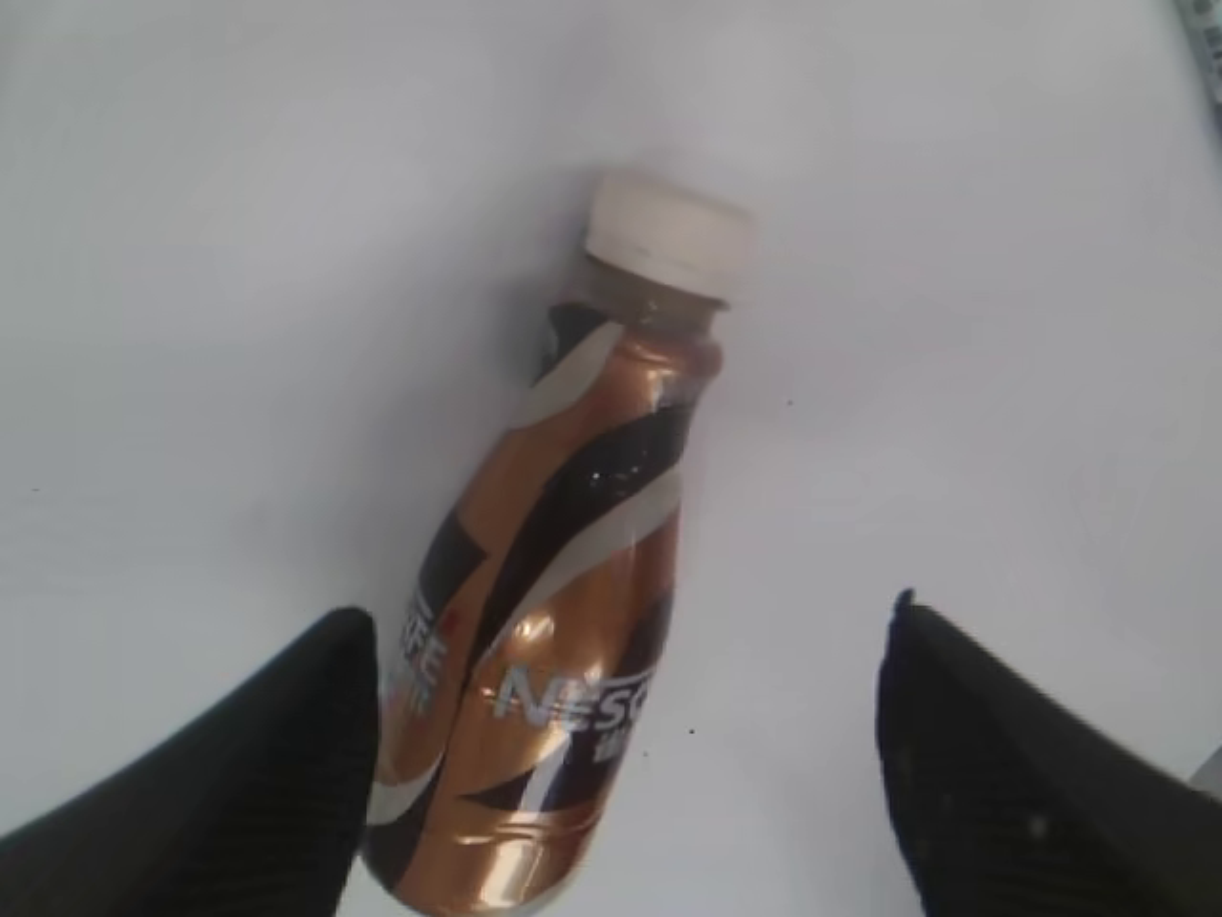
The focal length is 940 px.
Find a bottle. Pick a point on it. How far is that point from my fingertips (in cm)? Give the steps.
Where the fingertips would meet: at (629, 674), depth ≈ 12.0 cm
Bottle: at (554, 652), depth ≈ 18.7 cm
Ahead = object depth - fingertip depth = 18.7 - 12.0 = 6.7 cm
Right of the fingertips ≈ -1.4 cm
Down from the fingertips ≈ 1.3 cm
Straight-line distance = sqrt(ahead^2 + right^2 + down^2) = sqrt(6.7^2 + (-1.4)^2 + 1.3^2) = 7.0 cm
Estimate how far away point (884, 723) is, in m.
0.118
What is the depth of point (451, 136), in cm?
20.5
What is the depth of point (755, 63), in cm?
20.2
